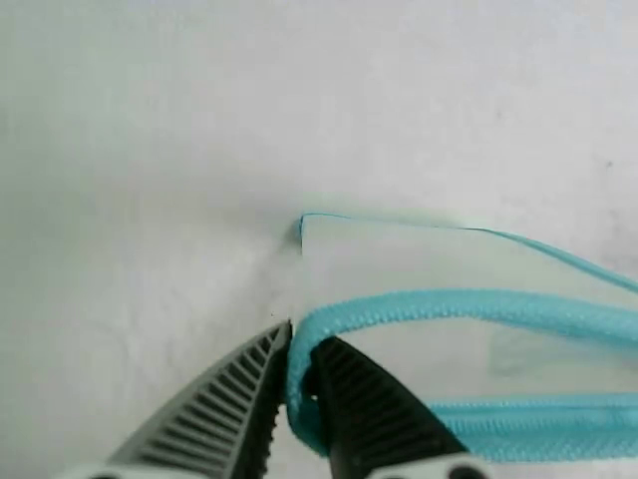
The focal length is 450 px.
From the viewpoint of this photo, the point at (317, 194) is 0.276 m away.
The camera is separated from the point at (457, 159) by 0.282 m.
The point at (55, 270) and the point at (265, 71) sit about 0.171 m from each other.
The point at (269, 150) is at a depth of 0.272 m.
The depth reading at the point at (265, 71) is 0.269 m.
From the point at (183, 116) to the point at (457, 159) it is 0.167 m.
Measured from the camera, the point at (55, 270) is 0.268 m away.
